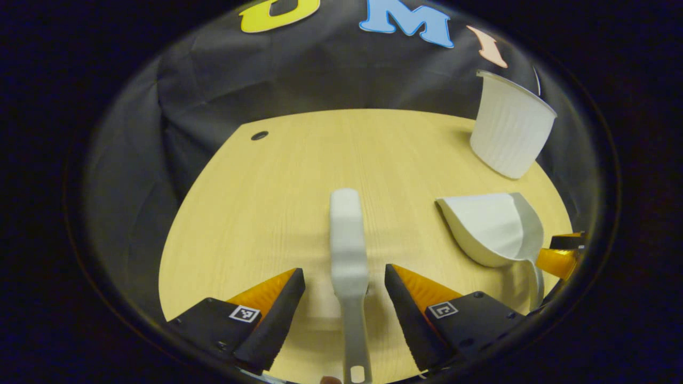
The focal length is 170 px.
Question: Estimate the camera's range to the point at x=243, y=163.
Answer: Roughly 38.5 cm.

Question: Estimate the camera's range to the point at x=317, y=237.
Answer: Roughly 25.3 cm.

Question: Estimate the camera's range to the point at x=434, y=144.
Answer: Roughly 41.2 cm.

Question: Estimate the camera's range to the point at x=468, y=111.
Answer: Roughly 49.6 cm.

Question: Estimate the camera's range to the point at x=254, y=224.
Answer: Roughly 27.0 cm.

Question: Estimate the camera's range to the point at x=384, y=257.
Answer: Roughly 22.8 cm.

